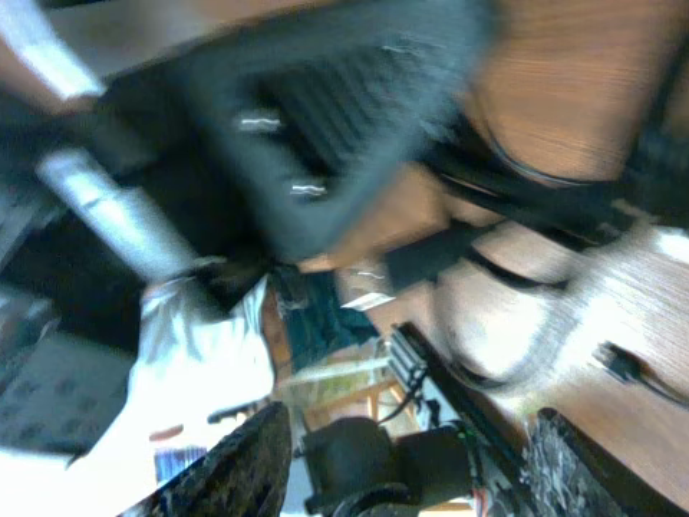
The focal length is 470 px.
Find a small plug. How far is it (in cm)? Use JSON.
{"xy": [622, 364], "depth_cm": 29.4}
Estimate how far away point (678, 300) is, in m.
0.260
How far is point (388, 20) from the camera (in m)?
0.100
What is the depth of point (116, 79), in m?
0.114
